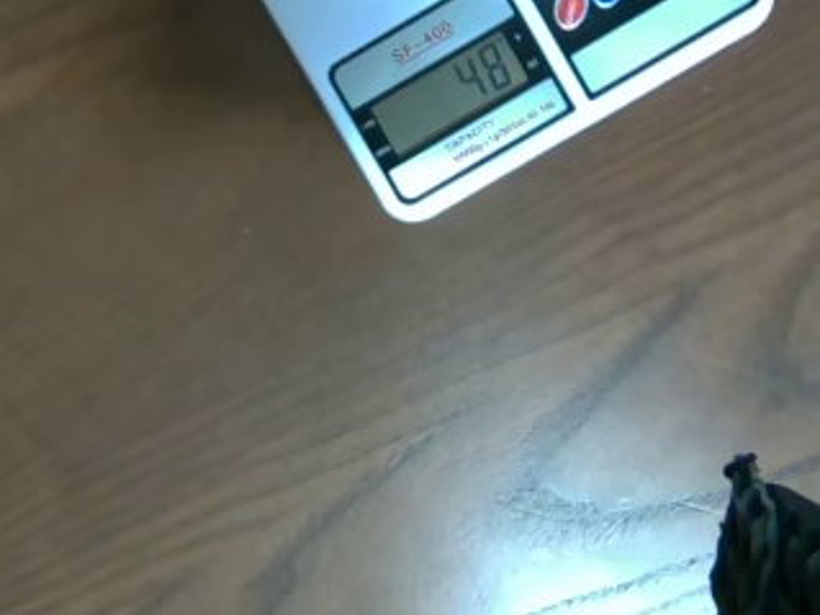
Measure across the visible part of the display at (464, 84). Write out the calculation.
Actual span ≈ 5.1 cm
Opposite edges: (386, 132), (516, 54)
Span in the image = √((516 − 386)² + (132 − 54)²) = 152 px
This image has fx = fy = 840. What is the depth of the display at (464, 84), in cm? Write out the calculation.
Distance = focal length × actual span / span in the image = 840 × 5.1 / 152 = 28.2 cm
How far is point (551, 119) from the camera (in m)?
0.28
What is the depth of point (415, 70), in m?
0.28
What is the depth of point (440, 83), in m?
0.29
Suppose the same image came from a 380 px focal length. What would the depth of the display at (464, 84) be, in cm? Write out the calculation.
Distance = focal length × actual span / span in the image = 380 × 5.1 / 152 = 12.7 cm
